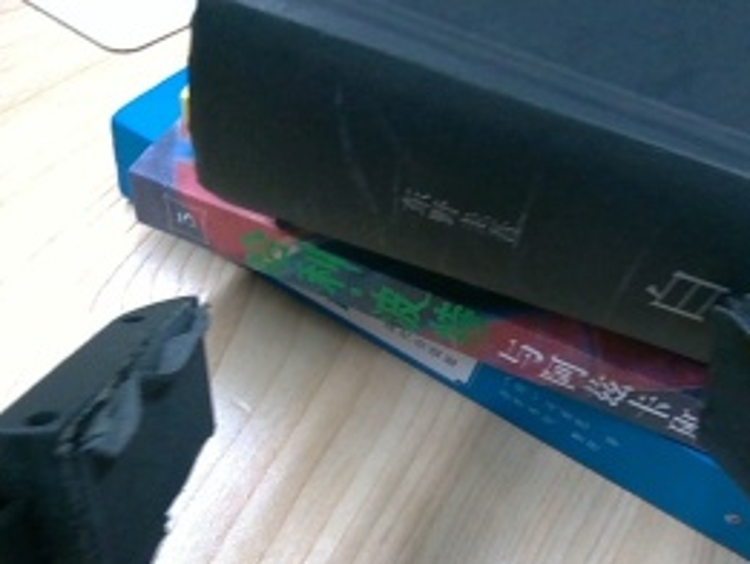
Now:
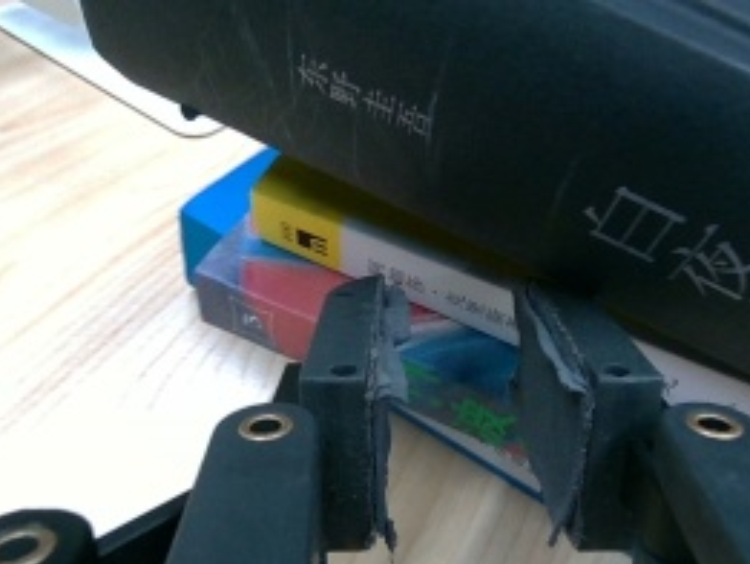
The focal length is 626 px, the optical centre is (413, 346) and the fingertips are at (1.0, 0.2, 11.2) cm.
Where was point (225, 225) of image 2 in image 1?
[157, 132]
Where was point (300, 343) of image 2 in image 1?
[235, 243]
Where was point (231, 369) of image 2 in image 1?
[167, 274]
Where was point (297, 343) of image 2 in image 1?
[232, 243]
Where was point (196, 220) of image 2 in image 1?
[128, 128]
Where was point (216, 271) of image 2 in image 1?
[150, 171]
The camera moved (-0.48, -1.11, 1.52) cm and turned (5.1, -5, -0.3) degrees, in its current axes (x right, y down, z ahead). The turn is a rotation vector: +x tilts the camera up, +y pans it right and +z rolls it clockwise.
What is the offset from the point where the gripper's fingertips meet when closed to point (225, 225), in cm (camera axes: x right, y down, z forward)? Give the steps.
Same point in image 1: (157, 132)
Lens distortion: small, but the point shifts too little to triangulate reliably
Depth by eye ≈ 16.4 cm
Right of the camera = (x − centre x) × depth ÷ focal length = (225 − 413) × 16.4 ÷ 626 = -4.9 cm
Down from the camera = (y − centre y) × depth ÷ focal length = (225 − 346) × 16.4 ÷ 626 = -3.2 cm
From the fingertips = (right, down, depth) − fingertips = (-4.9, -3.2, 16.4) − (1.0, 0.2, 11.2) = (-5.9, -3.4, 5.2) cm
Between the fingers? no
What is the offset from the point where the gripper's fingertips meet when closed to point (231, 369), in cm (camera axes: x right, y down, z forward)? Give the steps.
Same point in image 1: (167, 274)
Lens distortion: small
Without the rotation = (167, 274) rotated by (-5.1, 5, 0.3) degrees = (230, 330)
Shift in y = 330 − 369 = -39 px
Pixels from centre = 330 − 346 = -16 px
Depth = (focal length × move down − pixels from centre × move ahead) ÷ shift = (626 × (-1.11) − (-16) × 1.52) ÷ (-39) = (-694.86 − (-24.32)) ÷ (-39) = -670.54 ÷ (-39) = 17.2 cm
Right of the camera = (x − centre x) × depth ÷ focal length = (231 − 413) × 17.2 ÷ 626 = -5.0 cm
Down from the camera = (y − centre y) × depth ÷ focal length = (369 − 346) × 17.2 ÷ 626 = 0.6 cm
From the fingertips = (right, down, depth) − fingertips = (-5.0, 0.6, 17.2) − (1.0, 0.2, 11.2) = (-6.0, 0.4, 6.0) cm
Between the fingers? no
